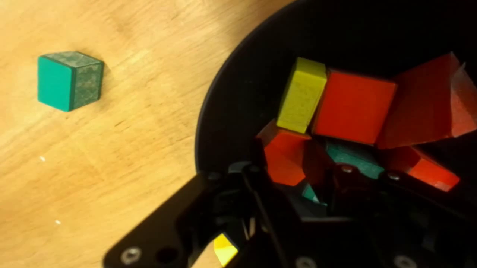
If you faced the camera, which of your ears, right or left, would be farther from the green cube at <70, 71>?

left

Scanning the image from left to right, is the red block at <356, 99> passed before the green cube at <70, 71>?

no

